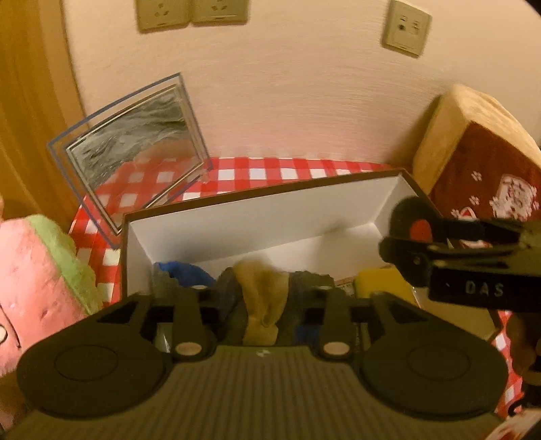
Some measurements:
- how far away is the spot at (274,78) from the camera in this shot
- Approx. 36.2cm.
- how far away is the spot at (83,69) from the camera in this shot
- Approx. 29.7cm.
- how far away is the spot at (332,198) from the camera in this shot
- Approx. 29.6cm.
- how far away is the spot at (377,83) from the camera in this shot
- Approx. 36.3cm.
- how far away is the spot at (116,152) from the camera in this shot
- Approx. 28.1cm.
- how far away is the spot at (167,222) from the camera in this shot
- Approx. 24.3cm.
